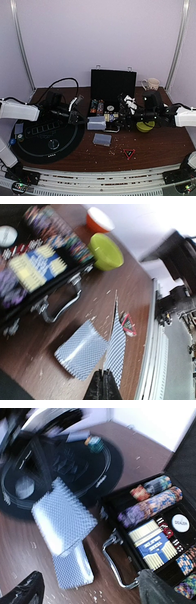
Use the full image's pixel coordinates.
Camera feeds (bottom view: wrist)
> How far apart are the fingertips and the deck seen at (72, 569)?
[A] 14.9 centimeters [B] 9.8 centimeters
A
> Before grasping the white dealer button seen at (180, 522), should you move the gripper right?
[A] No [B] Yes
B
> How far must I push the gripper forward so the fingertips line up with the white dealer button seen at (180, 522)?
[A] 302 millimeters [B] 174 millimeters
B
